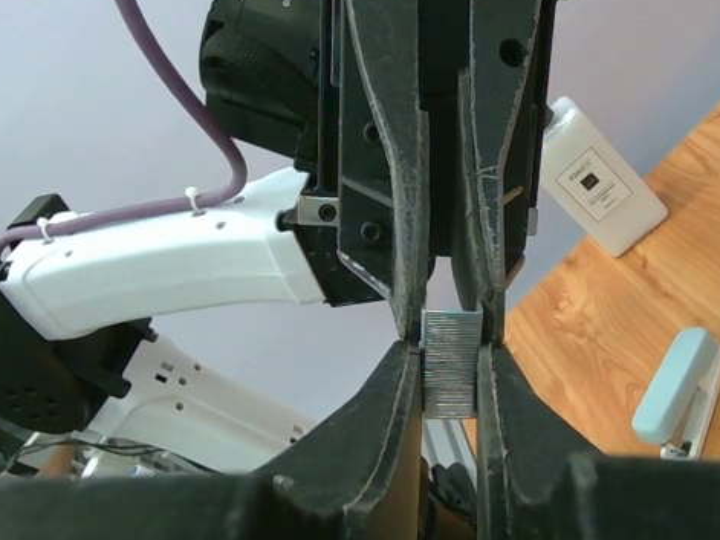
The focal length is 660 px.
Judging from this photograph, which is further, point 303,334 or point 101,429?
point 303,334

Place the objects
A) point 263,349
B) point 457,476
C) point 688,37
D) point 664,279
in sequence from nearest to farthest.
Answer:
point 664,279 < point 457,476 < point 688,37 < point 263,349

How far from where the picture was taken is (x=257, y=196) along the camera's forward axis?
0.356 m

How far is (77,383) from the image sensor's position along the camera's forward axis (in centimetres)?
43.4

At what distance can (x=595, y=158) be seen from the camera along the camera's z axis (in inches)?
23.78

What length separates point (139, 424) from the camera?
17.93 inches

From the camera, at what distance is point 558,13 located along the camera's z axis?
2.256ft

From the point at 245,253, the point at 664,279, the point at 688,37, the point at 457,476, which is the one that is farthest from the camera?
the point at 688,37

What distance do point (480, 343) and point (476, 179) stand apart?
47 millimetres

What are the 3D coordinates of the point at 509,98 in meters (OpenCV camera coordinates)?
(0.038, -0.043, 0.163)

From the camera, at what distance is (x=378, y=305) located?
2.713 feet

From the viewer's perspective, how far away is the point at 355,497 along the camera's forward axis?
2.62 inches

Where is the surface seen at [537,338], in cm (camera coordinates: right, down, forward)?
(19.4, 7.5, 69.4)

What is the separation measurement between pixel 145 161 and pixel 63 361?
0.341 meters

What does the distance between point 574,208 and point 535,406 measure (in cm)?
57.2

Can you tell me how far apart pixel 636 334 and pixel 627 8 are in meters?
0.365

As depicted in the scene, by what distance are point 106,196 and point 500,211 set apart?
0.654 m

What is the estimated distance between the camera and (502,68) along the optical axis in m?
0.166

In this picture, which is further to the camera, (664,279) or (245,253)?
(664,279)

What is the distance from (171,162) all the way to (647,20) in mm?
540

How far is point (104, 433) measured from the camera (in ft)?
1.491

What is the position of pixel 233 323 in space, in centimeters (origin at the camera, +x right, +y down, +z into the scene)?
(-14.9, 6.5, 81.6)

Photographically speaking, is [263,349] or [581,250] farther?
[263,349]
